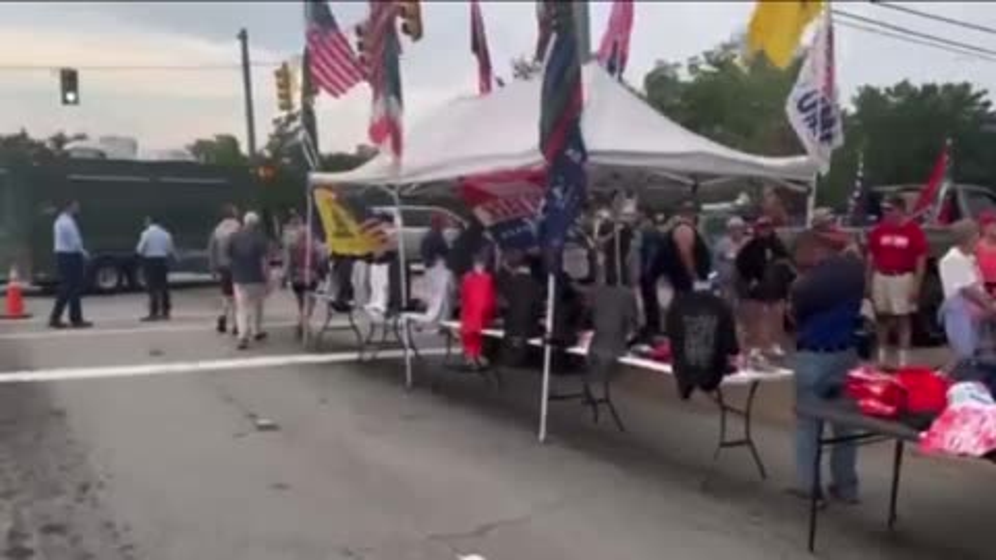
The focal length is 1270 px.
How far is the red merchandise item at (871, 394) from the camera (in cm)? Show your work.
Opposite edges: (844, 391), (905, 391)
Actual span ≈ 29.4 cm
Span in pixels = 905 - 844 = 61 px
Distance from the camera = focal length × actual span / span in pixels = 1270 × 29.4 / 61 = 612.1 cm
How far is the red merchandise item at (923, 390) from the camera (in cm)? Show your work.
Opposite edges: (899, 380), (949, 380)
Actual span ≈ 24.0 cm
Span in pixels = 949 - 899 = 50 px
Distance from the camera = focal length × actual span / span in pixels = 1270 × 24.0 / 50 = 609.6 cm
